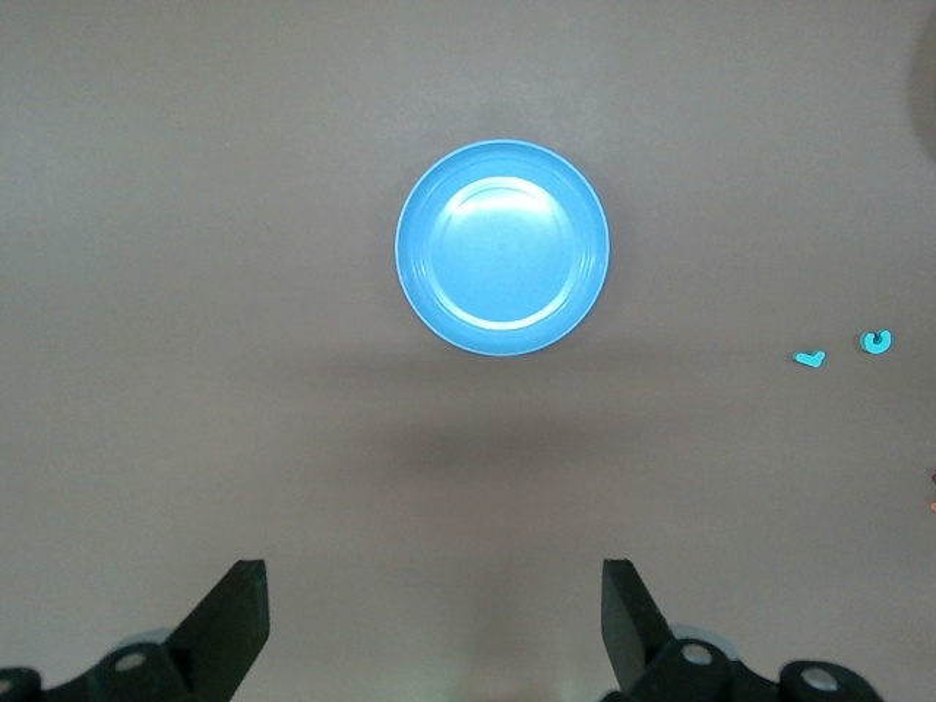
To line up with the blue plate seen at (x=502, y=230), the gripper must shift right.
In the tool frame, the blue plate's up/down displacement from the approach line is 14.9 centimetres up.
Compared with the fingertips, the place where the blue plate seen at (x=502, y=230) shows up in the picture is higher.
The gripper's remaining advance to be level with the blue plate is 38.7 centimetres.
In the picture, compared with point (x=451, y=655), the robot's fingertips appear higher.
